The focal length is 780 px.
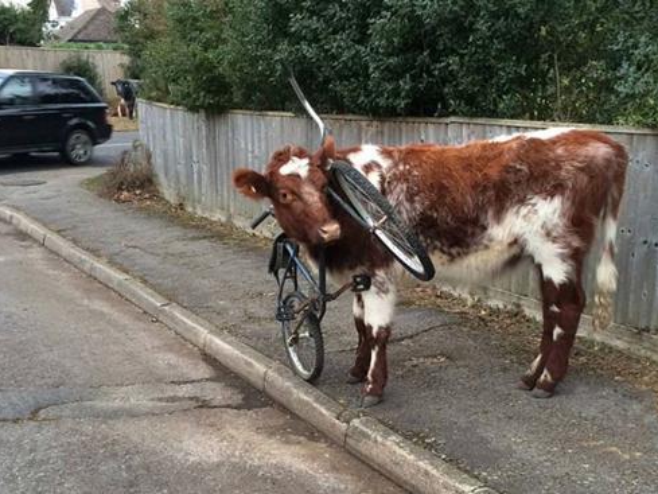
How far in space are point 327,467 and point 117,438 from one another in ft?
4.29

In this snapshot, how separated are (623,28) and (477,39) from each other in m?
1.21

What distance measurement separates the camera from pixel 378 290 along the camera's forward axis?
4.69 meters

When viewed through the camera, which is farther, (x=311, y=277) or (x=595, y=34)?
(x=595, y=34)

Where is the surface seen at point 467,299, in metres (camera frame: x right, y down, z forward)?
(1.25, 0.47, 6.97)

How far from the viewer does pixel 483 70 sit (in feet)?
21.7

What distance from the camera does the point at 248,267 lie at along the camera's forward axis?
27.6 ft

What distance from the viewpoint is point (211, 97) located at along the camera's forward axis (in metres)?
10.3

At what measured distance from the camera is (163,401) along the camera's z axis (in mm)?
5306

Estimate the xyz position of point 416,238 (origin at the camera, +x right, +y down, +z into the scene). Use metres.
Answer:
(0.51, -0.05, 4.49)

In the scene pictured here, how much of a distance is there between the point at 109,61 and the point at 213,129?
26.2 meters

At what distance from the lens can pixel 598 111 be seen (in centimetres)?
644

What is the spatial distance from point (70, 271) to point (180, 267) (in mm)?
1353

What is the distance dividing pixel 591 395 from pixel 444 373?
3.19 ft

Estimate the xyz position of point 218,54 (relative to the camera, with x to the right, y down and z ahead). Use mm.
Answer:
(-1342, -2343, 9543)

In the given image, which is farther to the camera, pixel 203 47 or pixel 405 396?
pixel 203 47

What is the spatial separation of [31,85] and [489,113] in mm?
12971

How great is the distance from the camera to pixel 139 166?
1314cm

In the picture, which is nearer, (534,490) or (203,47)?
(534,490)

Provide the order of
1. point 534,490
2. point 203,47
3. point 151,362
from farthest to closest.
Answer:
point 203,47
point 151,362
point 534,490

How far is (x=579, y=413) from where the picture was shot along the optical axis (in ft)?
15.0

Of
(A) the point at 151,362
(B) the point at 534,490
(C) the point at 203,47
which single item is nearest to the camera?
(B) the point at 534,490

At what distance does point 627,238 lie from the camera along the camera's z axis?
5447 mm
